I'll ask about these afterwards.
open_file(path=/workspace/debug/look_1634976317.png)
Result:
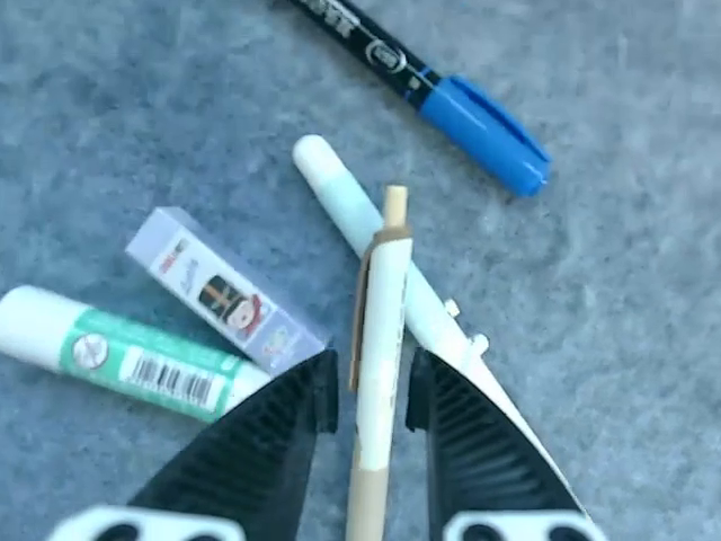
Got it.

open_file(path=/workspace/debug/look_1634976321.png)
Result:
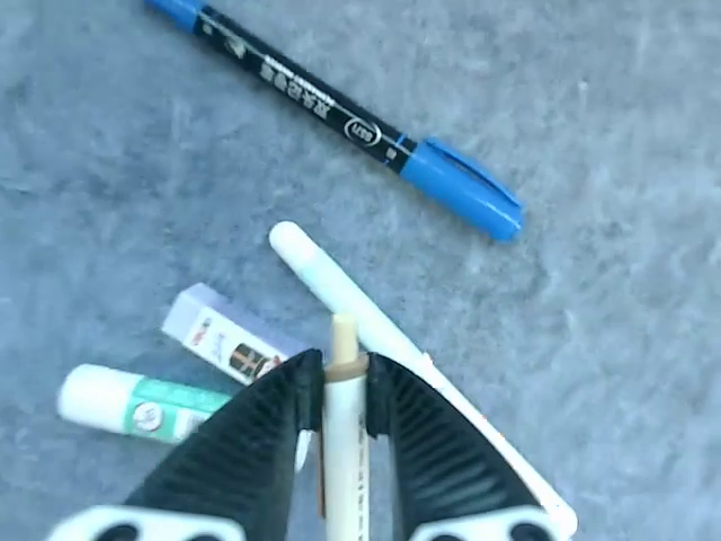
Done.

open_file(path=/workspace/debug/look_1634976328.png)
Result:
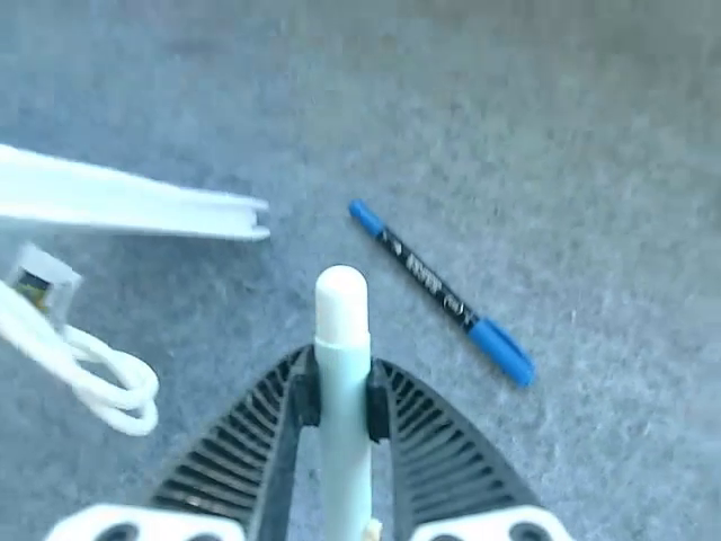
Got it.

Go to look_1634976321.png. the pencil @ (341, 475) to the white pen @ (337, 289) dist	0.059 metres
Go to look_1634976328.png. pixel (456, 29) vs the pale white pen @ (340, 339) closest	the pale white pen @ (340, 339)
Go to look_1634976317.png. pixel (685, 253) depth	0.150 metres
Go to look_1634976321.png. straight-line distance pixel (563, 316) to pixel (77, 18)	0.184 metres
